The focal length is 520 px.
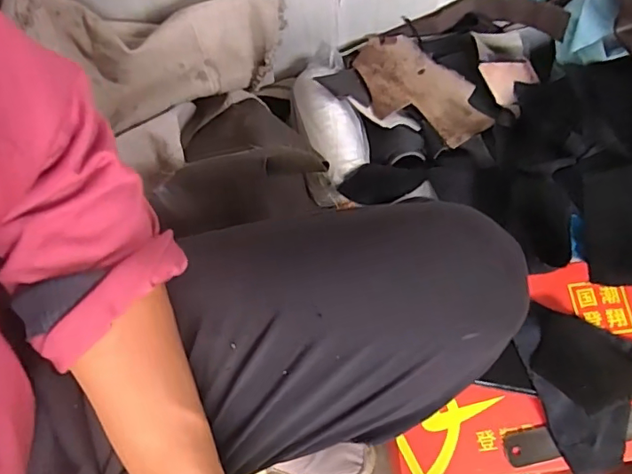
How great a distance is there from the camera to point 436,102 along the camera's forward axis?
0.597m

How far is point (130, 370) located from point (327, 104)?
0.405 meters

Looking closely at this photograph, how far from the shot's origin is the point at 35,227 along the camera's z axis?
28.0 cm

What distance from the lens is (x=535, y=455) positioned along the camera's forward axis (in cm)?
52.2

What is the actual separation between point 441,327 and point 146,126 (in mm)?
354

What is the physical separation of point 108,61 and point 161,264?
0.974ft

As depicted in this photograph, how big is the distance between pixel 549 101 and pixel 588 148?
0.269 feet

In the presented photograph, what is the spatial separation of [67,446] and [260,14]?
0.418 metres

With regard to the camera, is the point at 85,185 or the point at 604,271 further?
the point at 604,271

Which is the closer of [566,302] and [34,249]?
[34,249]

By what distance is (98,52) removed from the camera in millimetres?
498

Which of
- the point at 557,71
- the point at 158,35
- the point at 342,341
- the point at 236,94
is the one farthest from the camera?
the point at 557,71

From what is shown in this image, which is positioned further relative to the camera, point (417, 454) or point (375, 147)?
point (375, 147)

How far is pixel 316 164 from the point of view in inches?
21.03

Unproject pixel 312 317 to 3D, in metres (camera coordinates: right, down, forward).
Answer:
(-0.002, 0.049, 0.316)

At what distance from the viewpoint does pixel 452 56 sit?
0.621 meters

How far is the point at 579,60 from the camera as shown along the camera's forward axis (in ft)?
1.903

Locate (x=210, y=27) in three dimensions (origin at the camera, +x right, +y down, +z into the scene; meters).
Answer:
(-0.103, -0.205, 0.515)

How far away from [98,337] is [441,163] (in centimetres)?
42.5

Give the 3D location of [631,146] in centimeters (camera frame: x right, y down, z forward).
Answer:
(31.9, -9.2, 51.0)

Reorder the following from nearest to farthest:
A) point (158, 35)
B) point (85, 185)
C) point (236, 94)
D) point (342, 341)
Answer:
point (85, 185), point (342, 341), point (158, 35), point (236, 94)

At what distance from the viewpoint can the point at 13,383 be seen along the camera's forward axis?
295 millimetres

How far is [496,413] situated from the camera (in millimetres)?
536
